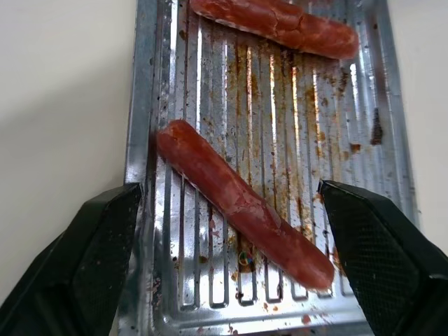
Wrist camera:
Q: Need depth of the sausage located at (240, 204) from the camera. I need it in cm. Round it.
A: Around 12 cm.
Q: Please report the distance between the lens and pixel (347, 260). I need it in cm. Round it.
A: Around 8 cm.
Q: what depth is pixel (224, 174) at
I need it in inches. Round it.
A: Around 5 in.
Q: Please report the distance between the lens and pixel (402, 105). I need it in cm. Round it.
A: Around 16 cm.
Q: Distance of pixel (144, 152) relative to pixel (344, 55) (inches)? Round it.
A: Around 5 in.
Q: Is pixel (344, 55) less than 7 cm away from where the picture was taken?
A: No.
